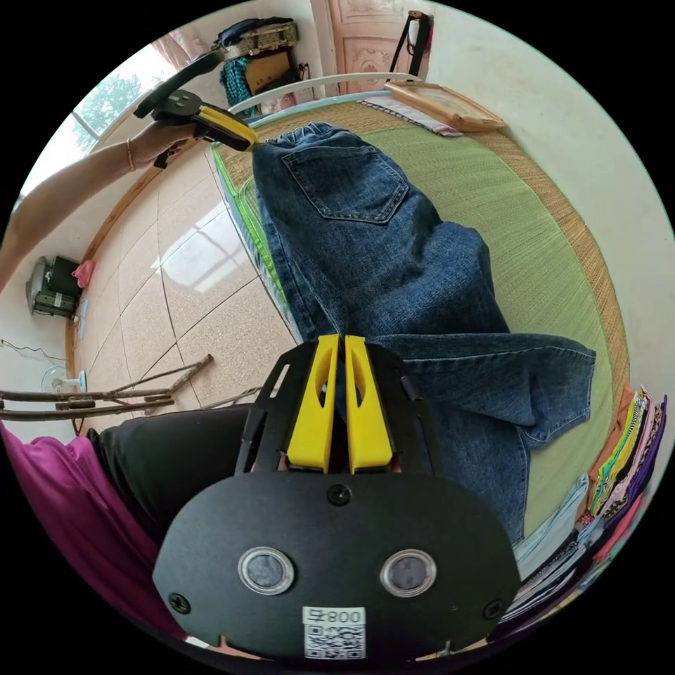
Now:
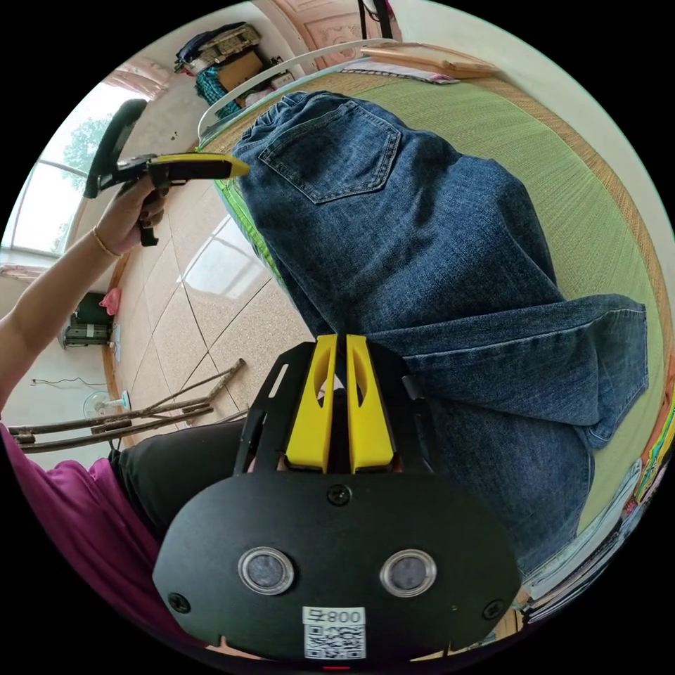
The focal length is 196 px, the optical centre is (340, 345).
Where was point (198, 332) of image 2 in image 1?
[169, 322]
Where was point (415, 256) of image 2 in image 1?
[407, 281]
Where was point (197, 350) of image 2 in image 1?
[165, 339]
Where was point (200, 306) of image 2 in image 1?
[175, 296]
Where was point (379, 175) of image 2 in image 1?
[385, 213]
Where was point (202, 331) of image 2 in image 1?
[173, 321]
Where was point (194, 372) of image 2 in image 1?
[158, 361]
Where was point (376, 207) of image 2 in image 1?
[379, 236]
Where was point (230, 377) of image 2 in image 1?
[196, 372]
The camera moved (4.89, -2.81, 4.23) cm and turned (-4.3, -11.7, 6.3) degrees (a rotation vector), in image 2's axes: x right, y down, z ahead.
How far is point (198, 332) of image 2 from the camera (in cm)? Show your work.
Match in image 1: (169, 322)
Lens distortion: too large to triangulate
Depth by eye ~ 102.4 cm
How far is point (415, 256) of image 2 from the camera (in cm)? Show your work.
Match in image 1: (407, 281)
Lens distortion: too large to triangulate
Depth by eye ~ 18.2 cm
